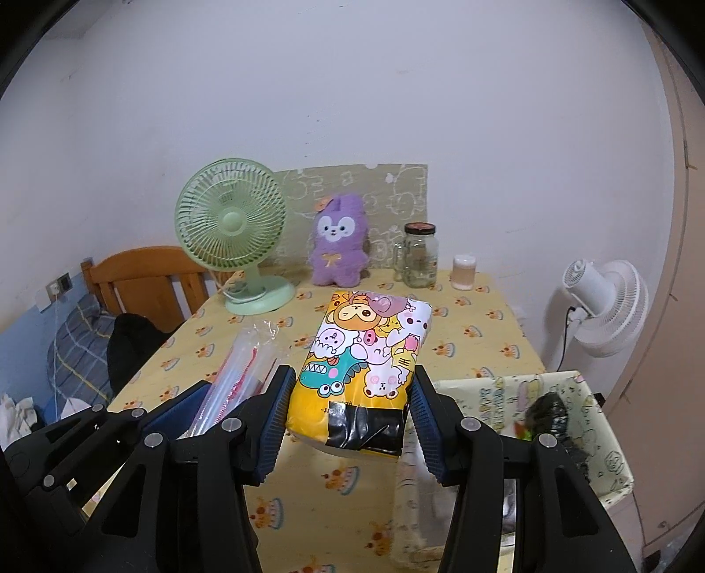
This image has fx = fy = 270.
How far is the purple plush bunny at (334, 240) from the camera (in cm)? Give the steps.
True size ≈ 12.2 cm
Endpoints: (313, 240), (365, 240)
Apparent size = 365 - 313 = 52 px
Depth = focal length × true size / apparent size = 270 × 12.2 / 52 = 63.3 cm
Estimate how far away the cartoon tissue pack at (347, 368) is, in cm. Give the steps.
True size ≈ 4.5 cm
Endpoints: (305, 359), (412, 383)
Apparent size = √((412 - 305)² + (383 - 359)²) = 110 px
Depth = focal length × true size / apparent size = 270 × 4.5 / 110 = 11.0 cm
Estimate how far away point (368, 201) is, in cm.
64.6
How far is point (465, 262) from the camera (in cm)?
56.6
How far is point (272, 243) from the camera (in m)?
0.504
